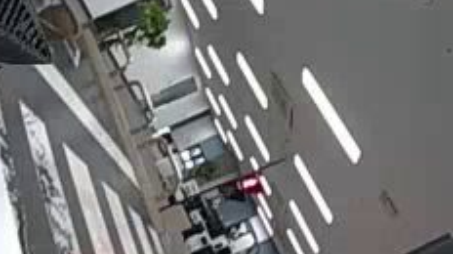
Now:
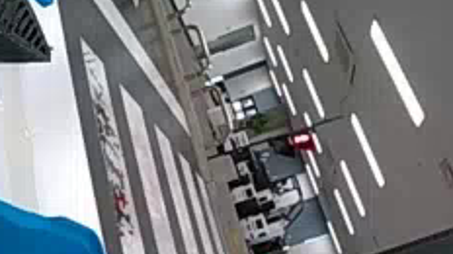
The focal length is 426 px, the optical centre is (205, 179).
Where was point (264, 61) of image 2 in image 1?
[208, 111]
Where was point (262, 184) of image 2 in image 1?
[216, 231]
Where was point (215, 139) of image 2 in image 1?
[166, 190]
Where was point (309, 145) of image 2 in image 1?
[258, 188]
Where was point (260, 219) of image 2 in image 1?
out of view
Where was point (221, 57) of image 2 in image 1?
[165, 109]
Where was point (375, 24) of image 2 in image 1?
[307, 71]
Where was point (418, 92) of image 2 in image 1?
[353, 132]
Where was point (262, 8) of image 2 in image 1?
[201, 61]
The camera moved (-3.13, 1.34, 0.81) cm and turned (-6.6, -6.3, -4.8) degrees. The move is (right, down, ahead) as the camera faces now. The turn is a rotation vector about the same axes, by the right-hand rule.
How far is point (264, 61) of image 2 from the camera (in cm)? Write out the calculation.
Match in image 1: (208, 111)
Lens distortion: small
Corrected for the turn = (208, 111) rotated by (6.6, 6.3, 4.8) degrees = (264, 61)
Parallax in x = 264 − 264 = 0 px, too small to triangulate
Depth ≈ 784.2 cm
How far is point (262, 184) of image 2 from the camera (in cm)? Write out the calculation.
Match in image 1: (216, 231)
Lens distortion: small
Corrected for the turn = (216, 231) rotated by (6.6, 6.3, 4.8) degrees = (261, 185)
Parallax in x = 261 − 262 = -1 px, too small to triangulate
Depth ≈ 896.0 cm
